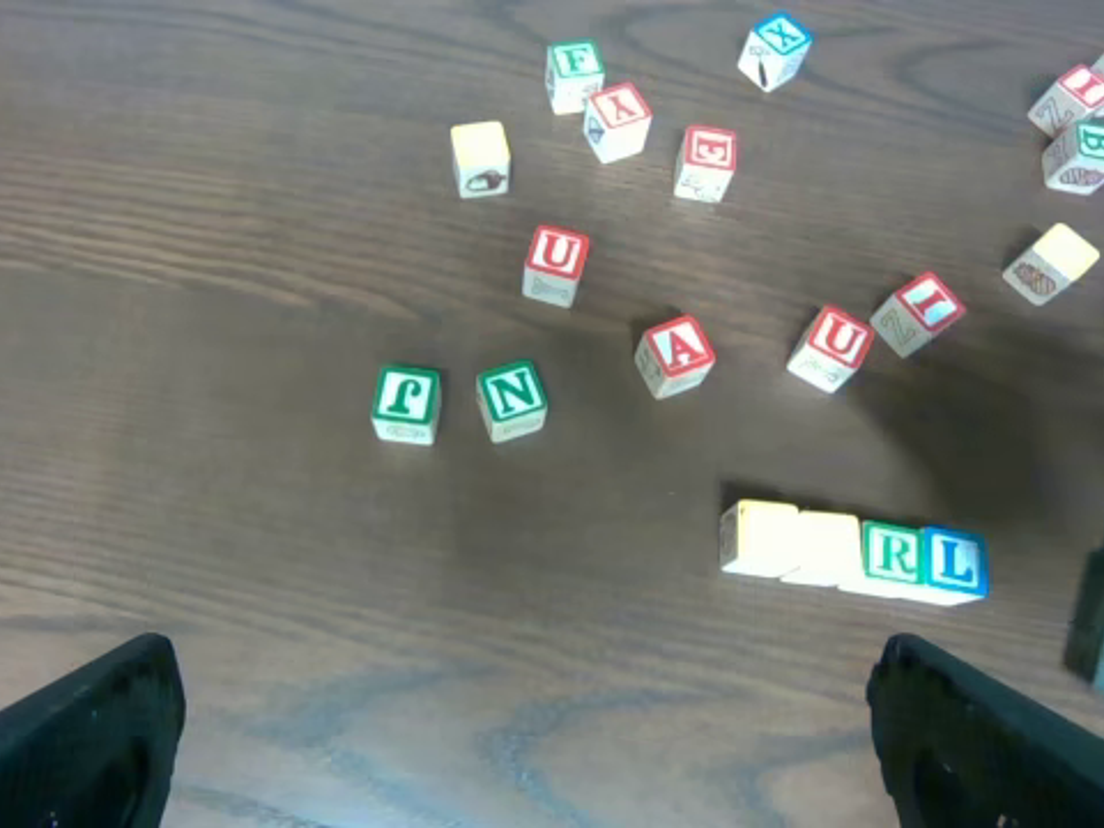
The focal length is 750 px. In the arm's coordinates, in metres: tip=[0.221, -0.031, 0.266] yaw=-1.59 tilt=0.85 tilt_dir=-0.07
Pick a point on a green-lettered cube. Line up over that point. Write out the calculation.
Green-lettered cube: at (410, 389)
Where the gripper would land: (477, 712)
Gap right in the image: about -0.038 m
Gap up in the image: about 0.150 m
Image right, in the arm's axes = (cos(yaw), sin(yaw)) = (cos(-1.59), sin(-1.59)) = (-0.019, -1.000)
Image up, in the arm's axes = (-sin(yaw), cos(yaw)) = (1.000, -0.019)
Move = gap right * image right + gap up * image up = -0.038 * (-0.019, -1.000) + 0.150 * (1.000, -0.019) = (0.151, 0.035) m
Target = tip + move = (0.221, -0.031) + (0.151, 0.035) = (0.372, 0.004) m
Distance to move = sqrt(0.151^2 + 0.035^2) = 0.155 m
Lined up already (within 0.02 m)? 0.155 >= 0.02, so no
